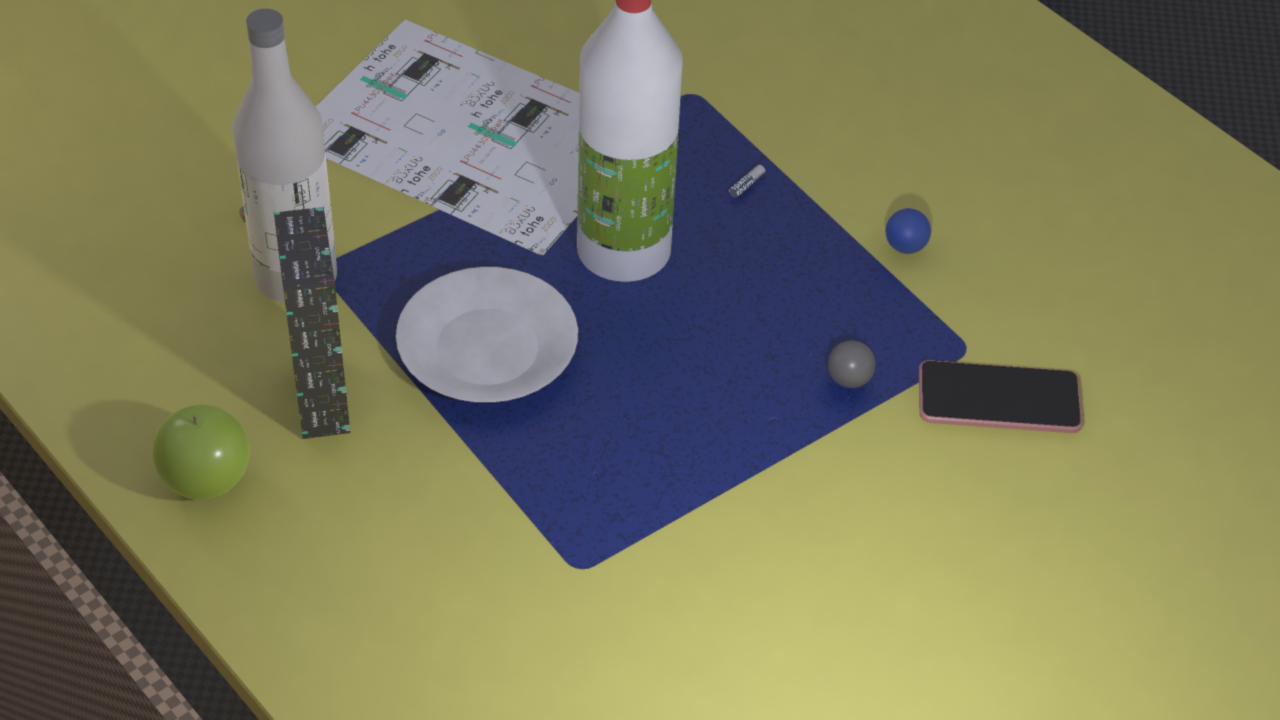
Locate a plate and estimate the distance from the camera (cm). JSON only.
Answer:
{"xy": [487, 334], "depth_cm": 199.9}

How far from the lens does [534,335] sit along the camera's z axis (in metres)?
2.000

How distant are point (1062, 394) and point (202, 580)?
0.762 m

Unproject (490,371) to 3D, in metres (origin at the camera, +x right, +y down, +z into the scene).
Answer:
(-0.132, 0.010, 1.970)

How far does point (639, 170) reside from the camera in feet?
6.389

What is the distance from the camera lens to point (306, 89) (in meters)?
2.212

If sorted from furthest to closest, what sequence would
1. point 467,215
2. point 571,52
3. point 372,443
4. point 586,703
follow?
point 571,52 > point 467,215 > point 372,443 > point 586,703

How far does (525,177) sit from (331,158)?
0.189 m

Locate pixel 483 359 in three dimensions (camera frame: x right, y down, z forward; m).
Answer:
(-0.139, 0.000, 1.979)

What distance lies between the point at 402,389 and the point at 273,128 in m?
0.258

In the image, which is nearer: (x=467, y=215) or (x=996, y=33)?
(x=467, y=215)

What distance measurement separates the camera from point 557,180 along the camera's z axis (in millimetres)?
2137

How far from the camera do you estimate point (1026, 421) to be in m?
1.947

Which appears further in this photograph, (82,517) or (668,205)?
(82,517)

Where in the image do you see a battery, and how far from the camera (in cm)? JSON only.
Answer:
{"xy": [747, 181], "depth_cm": 213.1}

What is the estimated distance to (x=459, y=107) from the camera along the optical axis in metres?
2.200

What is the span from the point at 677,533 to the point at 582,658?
0.486ft

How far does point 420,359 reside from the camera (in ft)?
6.445

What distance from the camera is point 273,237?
195.9cm
